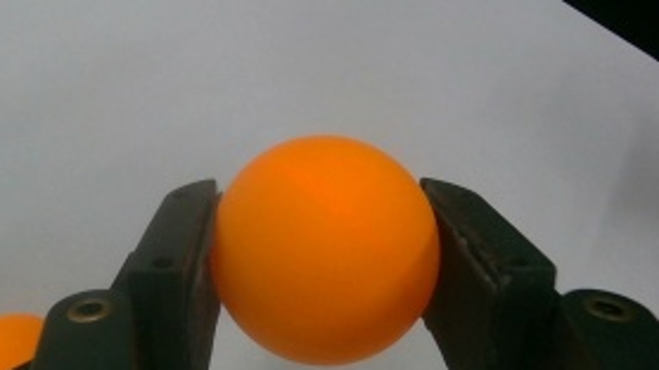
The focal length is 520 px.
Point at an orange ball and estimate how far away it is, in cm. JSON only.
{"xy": [325, 245], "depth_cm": 6.7}
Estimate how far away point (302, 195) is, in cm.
7.0
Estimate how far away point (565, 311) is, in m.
0.064
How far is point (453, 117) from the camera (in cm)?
29.5
